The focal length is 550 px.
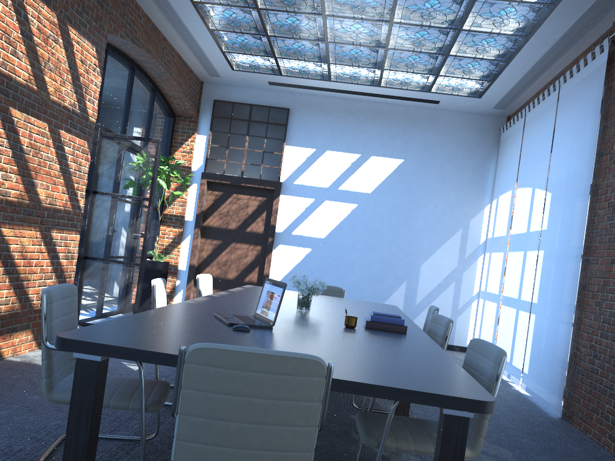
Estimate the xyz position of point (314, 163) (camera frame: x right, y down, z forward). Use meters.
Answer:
(0.11, -1.14, 9.49)

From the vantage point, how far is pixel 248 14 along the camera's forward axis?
6.68 m

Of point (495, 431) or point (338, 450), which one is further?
point (495, 431)

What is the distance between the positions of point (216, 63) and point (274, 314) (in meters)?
6.28

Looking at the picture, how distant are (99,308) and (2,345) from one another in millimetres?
2150

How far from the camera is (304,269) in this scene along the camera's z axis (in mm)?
9406

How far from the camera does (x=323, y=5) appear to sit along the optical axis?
6141 millimetres

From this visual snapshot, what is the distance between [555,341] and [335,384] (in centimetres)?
435

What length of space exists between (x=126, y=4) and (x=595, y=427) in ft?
21.4

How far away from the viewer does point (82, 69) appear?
220 inches

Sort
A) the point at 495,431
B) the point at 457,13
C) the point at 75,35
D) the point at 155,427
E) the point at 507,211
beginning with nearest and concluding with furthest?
the point at 155,427, the point at 495,431, the point at 75,35, the point at 457,13, the point at 507,211

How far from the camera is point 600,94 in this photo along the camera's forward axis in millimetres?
5459

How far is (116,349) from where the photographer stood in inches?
86.7

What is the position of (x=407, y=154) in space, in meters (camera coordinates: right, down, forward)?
(1.69, -1.28, 9.38)

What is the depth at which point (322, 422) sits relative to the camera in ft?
6.57

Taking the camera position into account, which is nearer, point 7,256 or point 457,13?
point 7,256

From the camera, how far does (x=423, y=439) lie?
9.29 feet

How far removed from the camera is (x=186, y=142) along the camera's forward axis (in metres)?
9.61

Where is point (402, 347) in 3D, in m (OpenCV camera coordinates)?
(0.56, 0.69, 3.21)

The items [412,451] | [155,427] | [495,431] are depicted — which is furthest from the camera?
[495,431]

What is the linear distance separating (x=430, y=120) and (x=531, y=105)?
1973 mm

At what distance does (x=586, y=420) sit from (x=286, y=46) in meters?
5.68

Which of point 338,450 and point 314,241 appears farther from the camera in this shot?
point 314,241
